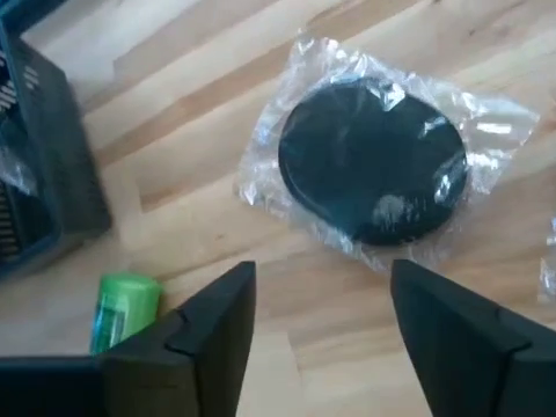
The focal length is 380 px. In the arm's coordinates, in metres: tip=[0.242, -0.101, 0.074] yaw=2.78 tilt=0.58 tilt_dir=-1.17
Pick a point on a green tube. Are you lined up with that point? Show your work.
Green tube: pixel (129, 297)
Where the gripper would land: (385, 253)
Error right in the image ≈ -0.143 m
Error up in the image ≈ -0.028 m
Image right, in the arm's axes = (cos(yaw), sin(yaw)) = (cos(2.78), sin(2.78)) = (-0.935, 0.354)
Image up, in the arm's axes = (-sin(yaw), cos(yaw)) = (-0.354, -0.935)
Move = error right * image right + error up * image up = -0.143 * (-0.935, 0.354) + (-0.028) * (-0.354, -0.935) = (0.144, -0.024) m
Goal = tip + move = (0.242, -0.101) + (0.144, -0.024) = (0.386, -0.125) m
Distance to move = sqrt(0.144^2 + (-0.024)^2) = 0.146 m
Lined up (within 0.02 m)? 0.146 >= 0.02, so no
